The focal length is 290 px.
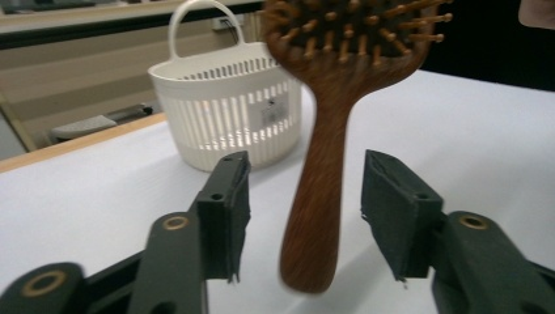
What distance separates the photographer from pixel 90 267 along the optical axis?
207 mm

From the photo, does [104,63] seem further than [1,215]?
Yes

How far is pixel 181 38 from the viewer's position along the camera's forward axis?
1.369 meters

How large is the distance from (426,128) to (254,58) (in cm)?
22.9

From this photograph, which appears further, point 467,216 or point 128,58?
point 128,58

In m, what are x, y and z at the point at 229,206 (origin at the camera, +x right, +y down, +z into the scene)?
(-0.012, 0.012, 0.071)

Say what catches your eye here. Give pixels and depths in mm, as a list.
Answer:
- handle [321,196]: 131 mm

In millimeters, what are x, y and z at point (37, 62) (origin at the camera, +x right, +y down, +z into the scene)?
(-916, -361, 1073)

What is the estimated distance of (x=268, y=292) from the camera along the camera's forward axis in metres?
0.180

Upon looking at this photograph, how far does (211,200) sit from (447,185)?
0.250 m

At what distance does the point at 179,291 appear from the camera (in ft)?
0.159

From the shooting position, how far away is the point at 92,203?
27.1cm

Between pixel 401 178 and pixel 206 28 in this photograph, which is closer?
pixel 401 178

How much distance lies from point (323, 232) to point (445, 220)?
0.069 metres

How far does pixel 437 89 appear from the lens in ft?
1.495

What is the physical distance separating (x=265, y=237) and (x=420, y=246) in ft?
0.521

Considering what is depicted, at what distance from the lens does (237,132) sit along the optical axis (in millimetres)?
269

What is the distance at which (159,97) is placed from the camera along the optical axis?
27.8cm
